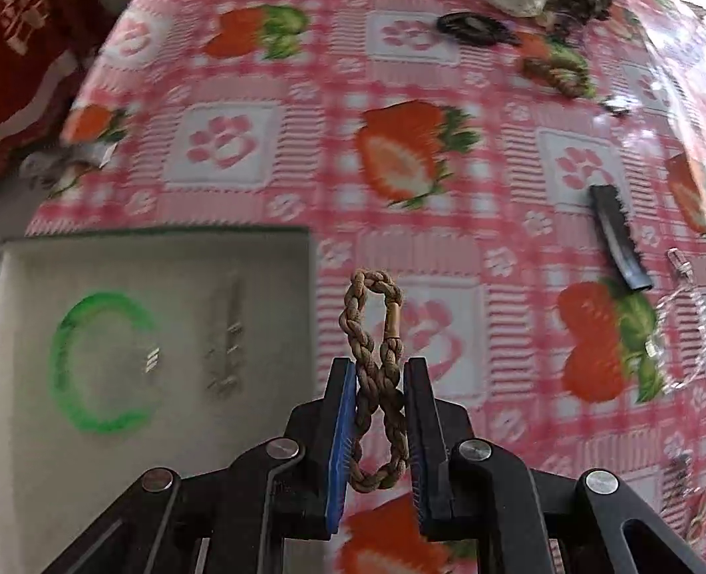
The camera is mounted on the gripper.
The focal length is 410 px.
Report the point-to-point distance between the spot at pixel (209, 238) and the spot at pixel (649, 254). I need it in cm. 28.5 cm
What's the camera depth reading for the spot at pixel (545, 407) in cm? 20.4 cm
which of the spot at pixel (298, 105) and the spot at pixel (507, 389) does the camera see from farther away The spot at pixel (298, 105)
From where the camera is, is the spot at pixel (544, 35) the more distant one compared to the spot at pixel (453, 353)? Yes
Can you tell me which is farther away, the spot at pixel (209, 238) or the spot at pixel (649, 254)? The spot at pixel (649, 254)
